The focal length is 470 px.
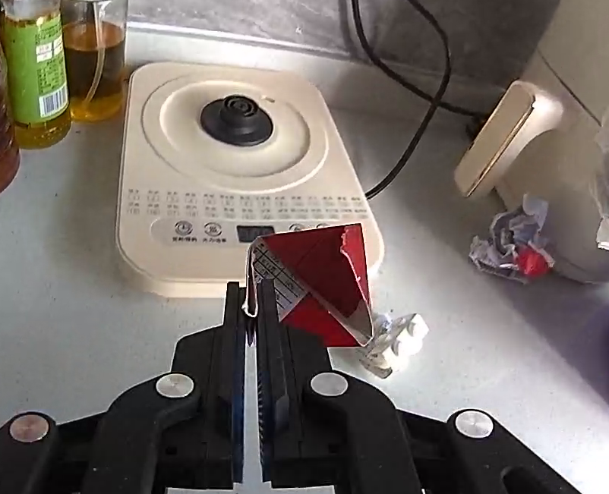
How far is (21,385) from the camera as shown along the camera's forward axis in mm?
208

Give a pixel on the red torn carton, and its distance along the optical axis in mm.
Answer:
(318, 287), 134 mm

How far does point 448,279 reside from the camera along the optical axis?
0.347 m

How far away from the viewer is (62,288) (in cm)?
25.1

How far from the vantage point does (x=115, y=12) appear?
28.9cm

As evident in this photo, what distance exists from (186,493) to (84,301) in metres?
0.125

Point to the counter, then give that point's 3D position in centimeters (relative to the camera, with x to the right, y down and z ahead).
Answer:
(33, 299), at (-15.6, 3.5, 24.0)

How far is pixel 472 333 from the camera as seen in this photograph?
1.053ft

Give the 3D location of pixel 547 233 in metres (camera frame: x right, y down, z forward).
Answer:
(0.211, -0.005, 0.367)

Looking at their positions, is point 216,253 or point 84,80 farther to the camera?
point 84,80

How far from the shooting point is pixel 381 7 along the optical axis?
15.24 inches

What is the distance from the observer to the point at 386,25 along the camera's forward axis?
0.404 m

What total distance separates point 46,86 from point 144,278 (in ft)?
0.516

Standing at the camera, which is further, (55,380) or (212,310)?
(212,310)

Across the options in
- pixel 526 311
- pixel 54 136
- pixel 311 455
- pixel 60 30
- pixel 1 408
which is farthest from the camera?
pixel 526 311

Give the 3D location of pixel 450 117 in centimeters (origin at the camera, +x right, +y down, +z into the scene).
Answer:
(16.5, -13.8, 48.8)

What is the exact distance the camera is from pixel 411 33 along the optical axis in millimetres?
414

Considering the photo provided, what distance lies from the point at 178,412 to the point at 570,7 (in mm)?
412

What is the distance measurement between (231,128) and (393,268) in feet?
0.515
